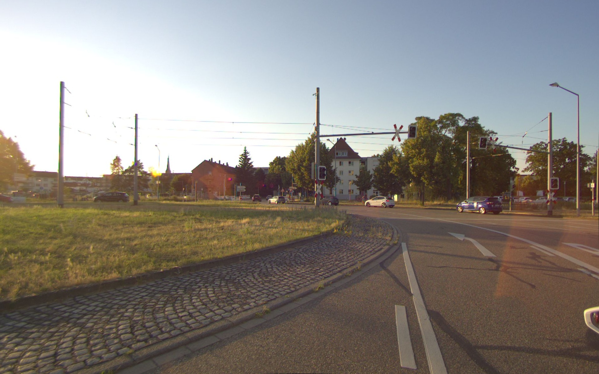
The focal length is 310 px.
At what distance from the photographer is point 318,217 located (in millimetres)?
12974

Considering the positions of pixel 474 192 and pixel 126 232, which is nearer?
pixel 126 232

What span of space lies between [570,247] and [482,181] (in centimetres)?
4981

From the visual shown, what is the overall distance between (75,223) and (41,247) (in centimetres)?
412

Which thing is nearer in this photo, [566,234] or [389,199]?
[566,234]

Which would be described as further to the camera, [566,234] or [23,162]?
[23,162]

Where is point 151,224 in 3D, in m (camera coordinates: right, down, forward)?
(-4.88, 1.11, 9.99)

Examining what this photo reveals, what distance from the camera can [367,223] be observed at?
12444 mm

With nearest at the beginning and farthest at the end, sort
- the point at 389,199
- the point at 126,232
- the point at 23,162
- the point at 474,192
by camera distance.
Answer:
1. the point at 126,232
2. the point at 389,199
3. the point at 474,192
4. the point at 23,162

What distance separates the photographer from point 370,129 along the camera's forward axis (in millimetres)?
23075

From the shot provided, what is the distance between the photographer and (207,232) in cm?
870

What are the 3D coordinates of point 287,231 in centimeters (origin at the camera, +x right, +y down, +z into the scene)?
(-41, 119, 897)

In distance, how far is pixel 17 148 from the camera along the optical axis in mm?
56548

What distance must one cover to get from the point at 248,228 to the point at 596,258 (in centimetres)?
878

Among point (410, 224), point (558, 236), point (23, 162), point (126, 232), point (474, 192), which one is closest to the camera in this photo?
point (126, 232)

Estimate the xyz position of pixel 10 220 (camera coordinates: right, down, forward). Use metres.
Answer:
(-8.82, 0.90, 9.29)

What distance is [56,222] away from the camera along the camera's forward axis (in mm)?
9432

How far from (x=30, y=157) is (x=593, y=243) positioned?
80.6 m

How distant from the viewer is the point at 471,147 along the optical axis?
42759 mm

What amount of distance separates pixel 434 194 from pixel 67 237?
2351 inches

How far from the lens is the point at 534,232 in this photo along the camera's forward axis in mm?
11504

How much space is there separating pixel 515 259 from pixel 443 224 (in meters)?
7.27

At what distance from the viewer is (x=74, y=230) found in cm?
837
